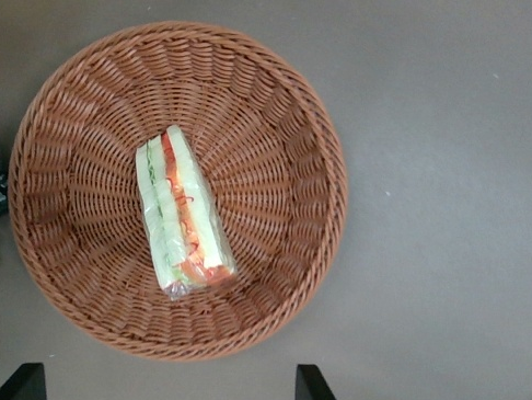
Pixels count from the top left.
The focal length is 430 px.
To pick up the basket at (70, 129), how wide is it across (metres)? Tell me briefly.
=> Somewhere near 0.288m.
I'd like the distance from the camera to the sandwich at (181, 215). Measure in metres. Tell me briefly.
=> Depth: 0.323m.
